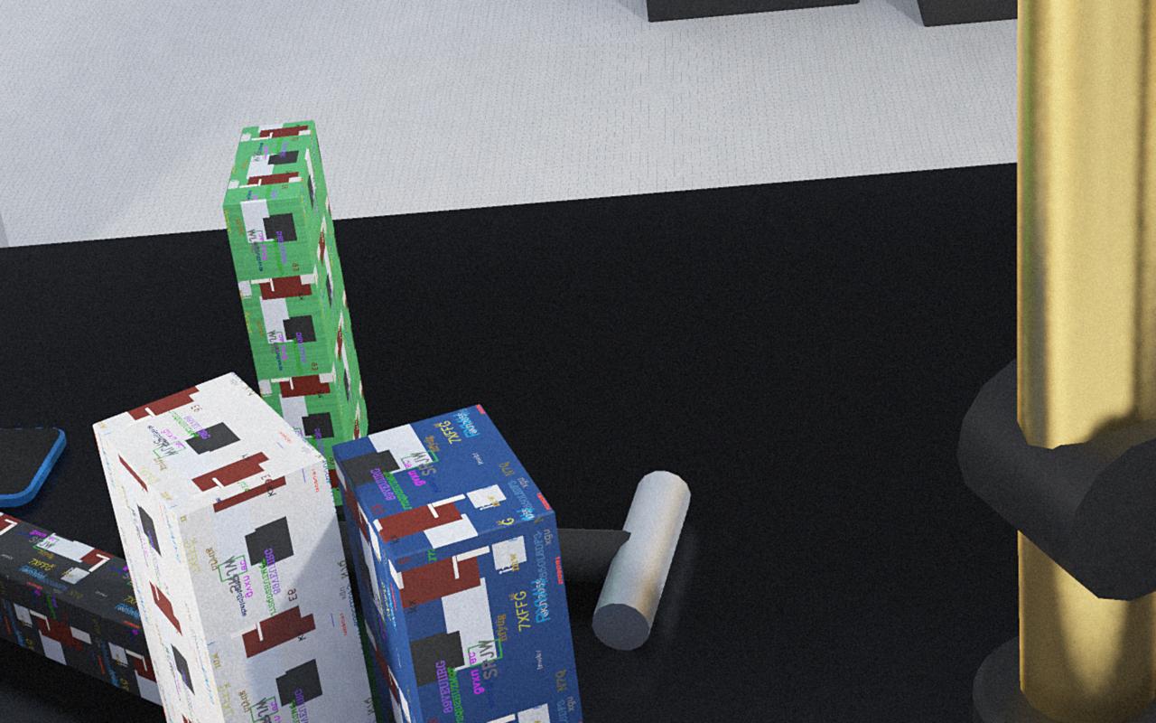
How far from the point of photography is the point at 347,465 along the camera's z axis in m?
0.921

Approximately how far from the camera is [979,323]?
4.178ft

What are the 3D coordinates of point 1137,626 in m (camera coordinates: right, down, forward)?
(0.220, 0.104, 0.894)

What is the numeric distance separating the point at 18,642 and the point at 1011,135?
6.822 feet

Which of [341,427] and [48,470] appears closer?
[341,427]

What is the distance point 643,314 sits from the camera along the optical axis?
132.5cm

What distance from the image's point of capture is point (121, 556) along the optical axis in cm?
114.1

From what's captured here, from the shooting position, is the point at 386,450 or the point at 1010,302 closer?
the point at 386,450

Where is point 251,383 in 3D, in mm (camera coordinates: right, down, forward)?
(-187, 13, 1303)

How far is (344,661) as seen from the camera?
0.942 meters

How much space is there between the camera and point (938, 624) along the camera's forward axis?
1.040m

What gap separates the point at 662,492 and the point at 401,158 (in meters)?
2.038

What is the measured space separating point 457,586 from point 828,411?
1.258ft

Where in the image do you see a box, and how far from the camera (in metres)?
(294, 287), 1.107 metres

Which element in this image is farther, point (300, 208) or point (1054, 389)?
point (300, 208)

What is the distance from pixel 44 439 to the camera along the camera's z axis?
4.123 feet

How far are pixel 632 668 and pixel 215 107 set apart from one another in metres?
2.413

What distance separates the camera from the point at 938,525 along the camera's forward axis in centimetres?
110.7
